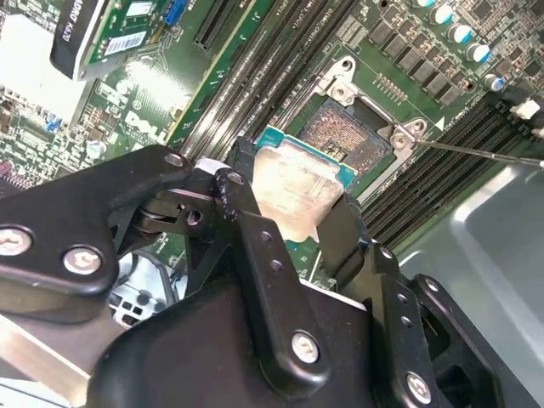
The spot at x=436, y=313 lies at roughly 4 inches from the camera.
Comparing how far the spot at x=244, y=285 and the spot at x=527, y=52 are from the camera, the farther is the spot at x=527, y=52.
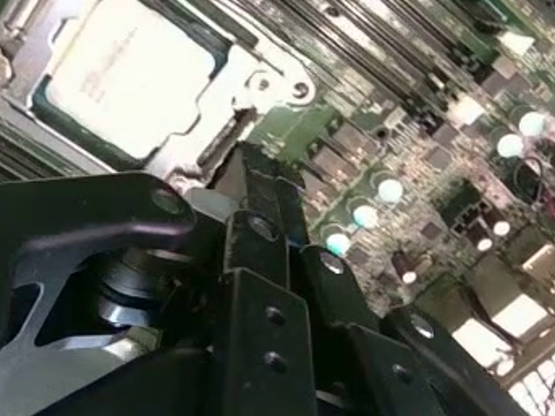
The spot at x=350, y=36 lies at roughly 8 inches from the camera.
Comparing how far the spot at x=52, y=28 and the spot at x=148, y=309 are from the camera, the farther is the spot at x=52, y=28.
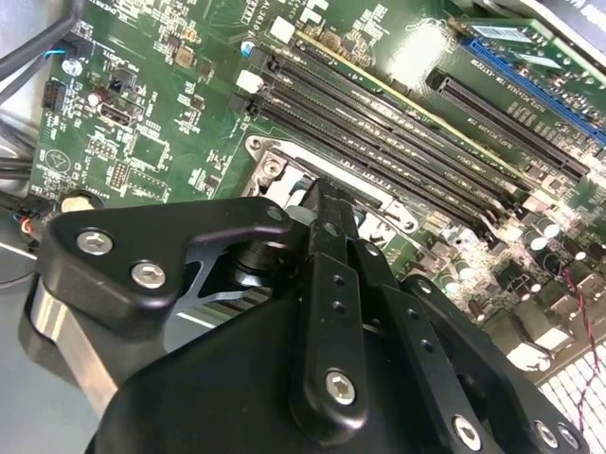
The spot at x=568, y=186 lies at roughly 8 inches from the camera.
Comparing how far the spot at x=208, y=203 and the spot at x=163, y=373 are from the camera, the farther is the spot at x=208, y=203.
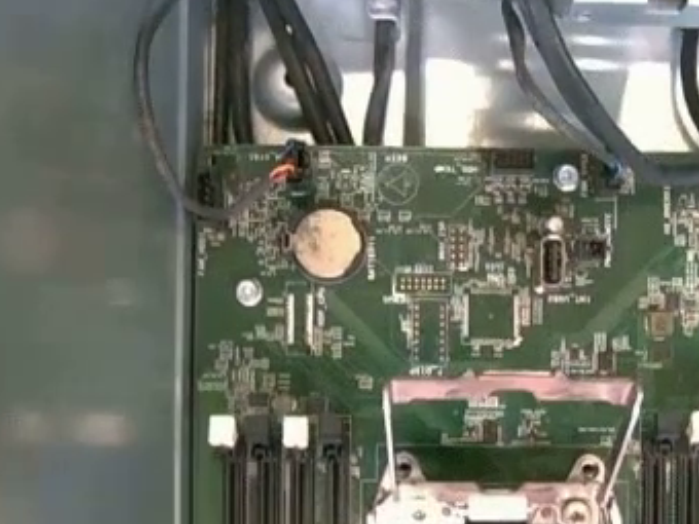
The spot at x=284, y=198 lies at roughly 10 inches from the camera.
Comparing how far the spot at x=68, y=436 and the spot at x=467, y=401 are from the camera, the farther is the spot at x=467, y=401.
